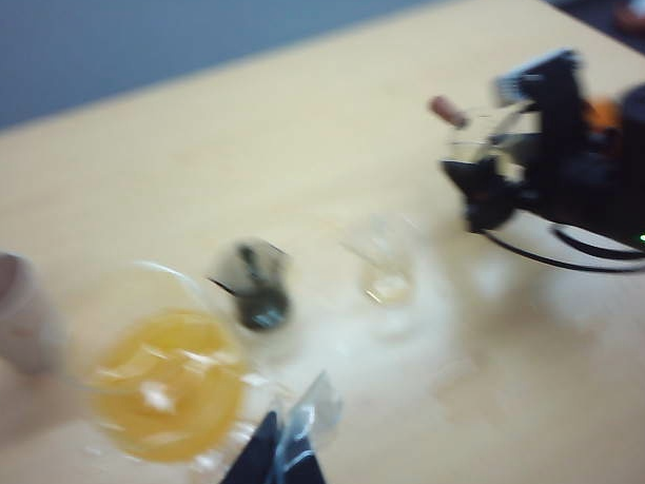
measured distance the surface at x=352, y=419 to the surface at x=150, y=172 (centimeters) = 40.0
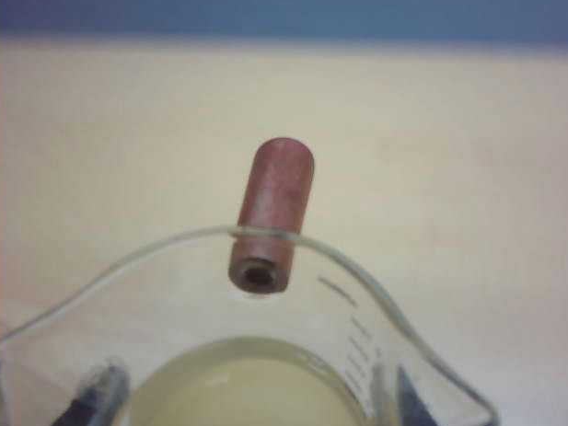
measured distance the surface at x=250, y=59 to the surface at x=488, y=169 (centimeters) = 23.9
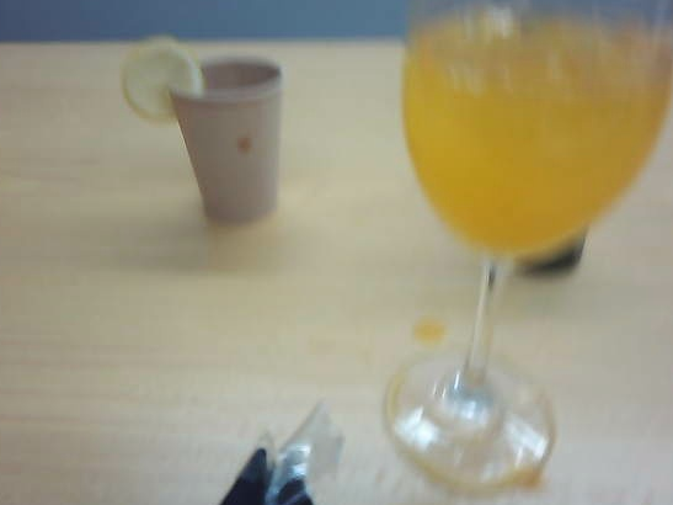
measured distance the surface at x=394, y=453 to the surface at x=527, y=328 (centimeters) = 11.1
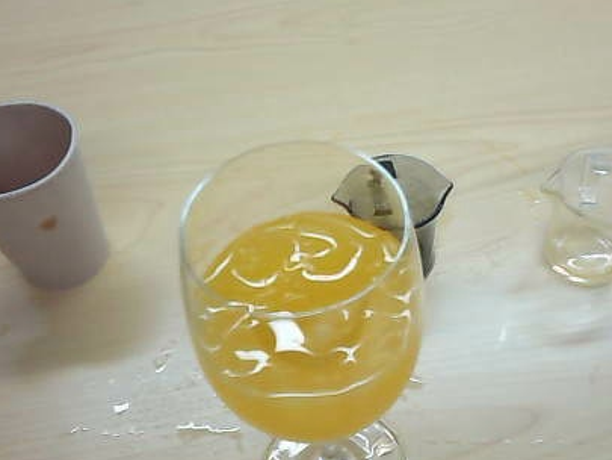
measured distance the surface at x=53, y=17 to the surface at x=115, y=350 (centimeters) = 34.9
